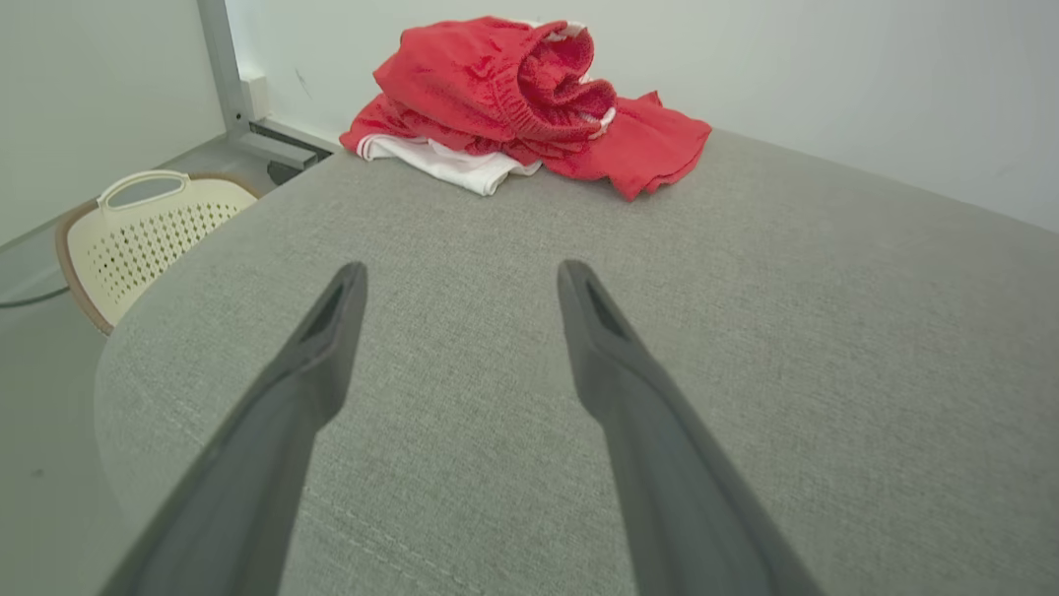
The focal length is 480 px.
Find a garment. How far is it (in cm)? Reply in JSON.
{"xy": [489, 87], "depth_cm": 31.8}
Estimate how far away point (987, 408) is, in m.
0.22
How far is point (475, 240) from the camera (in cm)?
30.1
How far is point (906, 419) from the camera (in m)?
0.22
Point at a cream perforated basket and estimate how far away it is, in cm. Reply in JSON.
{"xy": [121, 242], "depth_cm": 65.9}
